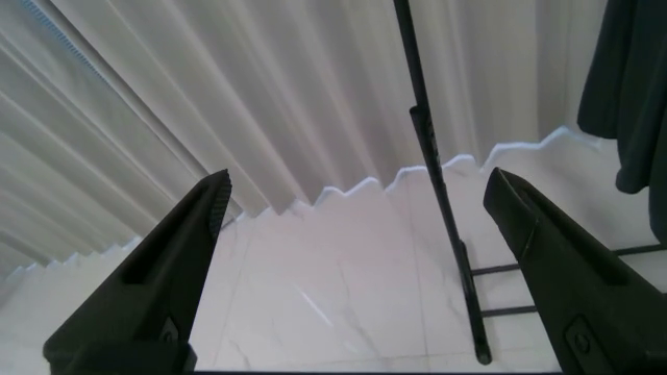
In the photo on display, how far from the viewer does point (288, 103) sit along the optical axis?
1310 mm

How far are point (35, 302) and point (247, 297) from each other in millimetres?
1490

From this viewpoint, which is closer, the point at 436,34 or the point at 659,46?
the point at 659,46

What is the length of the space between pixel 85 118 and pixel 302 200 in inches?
37.69

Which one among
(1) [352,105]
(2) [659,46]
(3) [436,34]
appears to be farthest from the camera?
(1) [352,105]

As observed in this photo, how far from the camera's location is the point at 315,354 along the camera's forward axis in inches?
44.68

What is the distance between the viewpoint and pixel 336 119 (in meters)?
1.363

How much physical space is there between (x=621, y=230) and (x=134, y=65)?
1695 millimetres

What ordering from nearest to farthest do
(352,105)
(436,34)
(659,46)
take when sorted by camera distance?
(659,46)
(436,34)
(352,105)

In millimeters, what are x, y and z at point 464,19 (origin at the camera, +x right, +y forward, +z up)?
(409, 1030, 528)

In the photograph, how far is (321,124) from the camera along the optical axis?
4.479 ft

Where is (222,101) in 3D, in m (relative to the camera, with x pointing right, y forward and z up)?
(-0.414, 1.279, 0.337)

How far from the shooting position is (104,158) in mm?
1499

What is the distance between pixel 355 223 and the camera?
1.451 metres

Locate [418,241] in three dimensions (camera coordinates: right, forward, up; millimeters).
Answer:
(330, 1284, -194)

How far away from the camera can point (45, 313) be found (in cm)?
184.9

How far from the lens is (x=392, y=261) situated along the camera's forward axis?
49.91 inches

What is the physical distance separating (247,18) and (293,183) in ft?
2.351

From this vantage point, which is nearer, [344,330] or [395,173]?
[344,330]

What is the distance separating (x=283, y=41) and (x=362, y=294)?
3.045 feet

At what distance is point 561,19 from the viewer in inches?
39.87

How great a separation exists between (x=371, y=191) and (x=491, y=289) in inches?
25.69

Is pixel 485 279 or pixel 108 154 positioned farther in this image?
pixel 108 154
